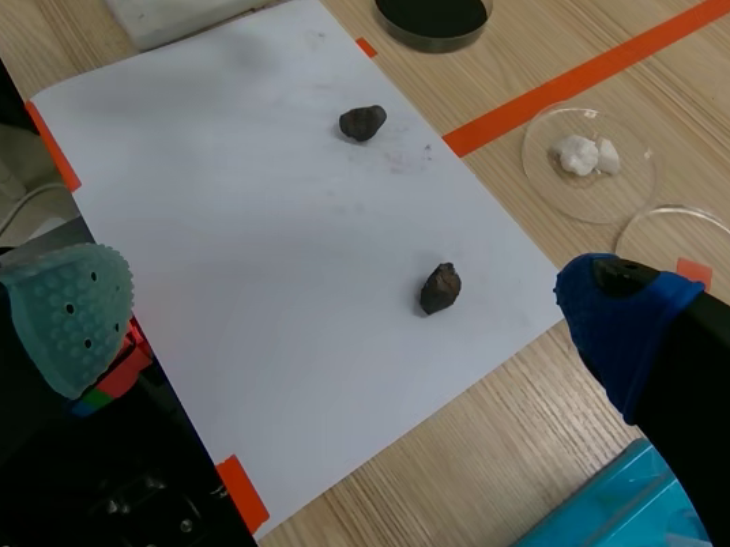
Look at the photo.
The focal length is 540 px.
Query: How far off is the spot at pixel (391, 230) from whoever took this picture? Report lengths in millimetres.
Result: 313
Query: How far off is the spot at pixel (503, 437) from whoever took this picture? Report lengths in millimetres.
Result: 268
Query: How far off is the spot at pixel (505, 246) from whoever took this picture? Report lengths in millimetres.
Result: 312
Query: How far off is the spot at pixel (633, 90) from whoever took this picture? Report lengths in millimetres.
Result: 367
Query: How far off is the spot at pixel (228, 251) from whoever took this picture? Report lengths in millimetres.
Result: 305
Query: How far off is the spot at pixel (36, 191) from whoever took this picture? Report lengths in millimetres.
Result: 1079
